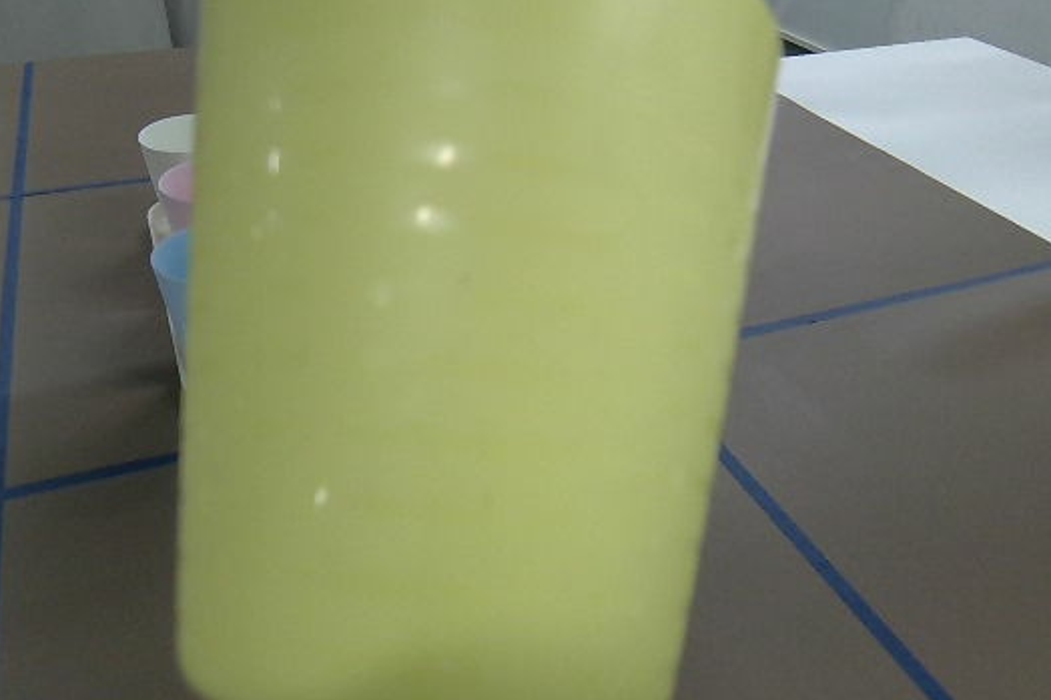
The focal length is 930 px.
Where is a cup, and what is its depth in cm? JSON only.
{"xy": [482, 147], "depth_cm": 11.8}
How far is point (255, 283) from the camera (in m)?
0.127
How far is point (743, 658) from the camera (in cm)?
42.7
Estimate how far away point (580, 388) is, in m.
0.122
